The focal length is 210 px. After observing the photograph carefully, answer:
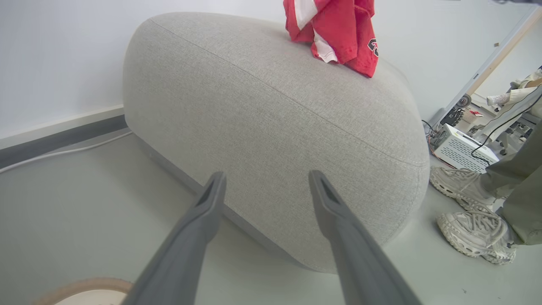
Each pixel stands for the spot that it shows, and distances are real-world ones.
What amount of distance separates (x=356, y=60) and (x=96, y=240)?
555mm

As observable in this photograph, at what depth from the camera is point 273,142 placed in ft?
0.906

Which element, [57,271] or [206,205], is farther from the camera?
[57,271]

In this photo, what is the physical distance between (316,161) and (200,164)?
0.653ft

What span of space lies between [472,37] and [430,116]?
443mm

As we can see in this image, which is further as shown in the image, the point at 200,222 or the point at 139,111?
the point at 139,111

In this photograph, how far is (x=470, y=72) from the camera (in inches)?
42.58

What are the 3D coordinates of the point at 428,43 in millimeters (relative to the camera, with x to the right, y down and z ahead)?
(843, -628, 1078)

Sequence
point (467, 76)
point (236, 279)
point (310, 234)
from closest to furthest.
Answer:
1. point (310, 234)
2. point (236, 279)
3. point (467, 76)

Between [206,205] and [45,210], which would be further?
[45,210]

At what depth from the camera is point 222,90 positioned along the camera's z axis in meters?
0.289

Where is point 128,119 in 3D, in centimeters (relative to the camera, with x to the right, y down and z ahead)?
(-29.0, -8.3, 40.9)

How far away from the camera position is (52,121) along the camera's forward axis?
44.2 cm

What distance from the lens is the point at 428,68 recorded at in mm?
1138

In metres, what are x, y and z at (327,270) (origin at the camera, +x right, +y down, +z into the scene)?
(0.087, 0.173, 0.323)

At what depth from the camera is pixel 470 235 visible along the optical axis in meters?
0.639

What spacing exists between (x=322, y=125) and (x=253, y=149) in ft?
0.323

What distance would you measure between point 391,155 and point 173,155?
1.151ft

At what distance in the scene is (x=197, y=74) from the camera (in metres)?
0.300

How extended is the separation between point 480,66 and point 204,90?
1.487 meters

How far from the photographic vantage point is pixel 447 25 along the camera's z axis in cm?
100.7

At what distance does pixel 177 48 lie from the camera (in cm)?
30.9

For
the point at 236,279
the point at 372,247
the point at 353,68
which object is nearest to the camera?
the point at 372,247
